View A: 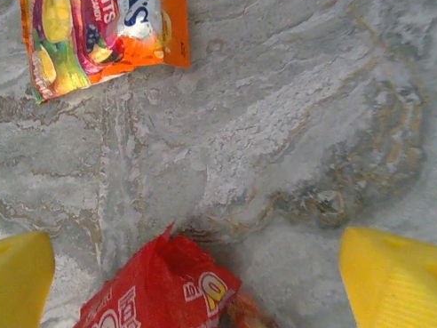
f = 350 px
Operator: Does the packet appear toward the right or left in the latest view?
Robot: Left
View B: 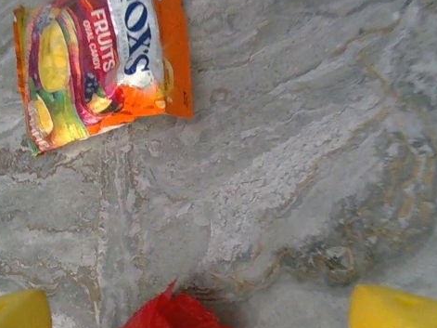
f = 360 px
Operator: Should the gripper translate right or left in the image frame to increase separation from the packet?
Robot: Right
